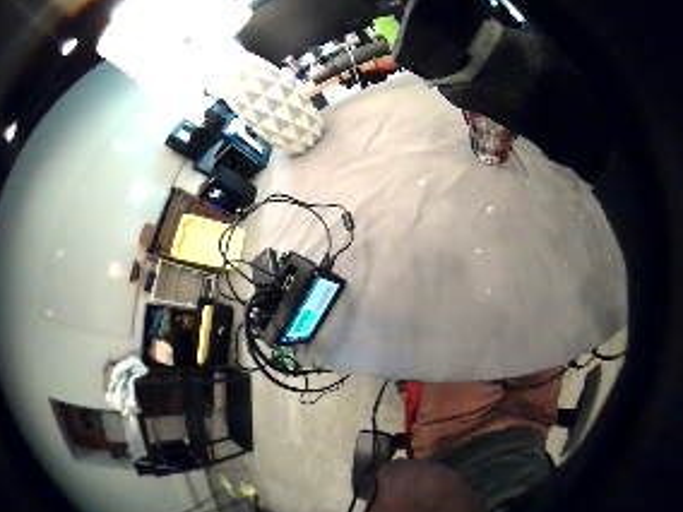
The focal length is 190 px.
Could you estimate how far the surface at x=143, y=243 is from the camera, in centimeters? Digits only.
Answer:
96.8
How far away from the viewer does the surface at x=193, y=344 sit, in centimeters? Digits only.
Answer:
84.7
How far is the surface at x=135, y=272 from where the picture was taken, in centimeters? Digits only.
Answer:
86.5
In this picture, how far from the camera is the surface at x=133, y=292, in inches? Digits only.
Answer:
32.6
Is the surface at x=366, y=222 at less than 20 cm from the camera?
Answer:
nope
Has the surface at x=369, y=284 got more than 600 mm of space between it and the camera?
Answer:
nope
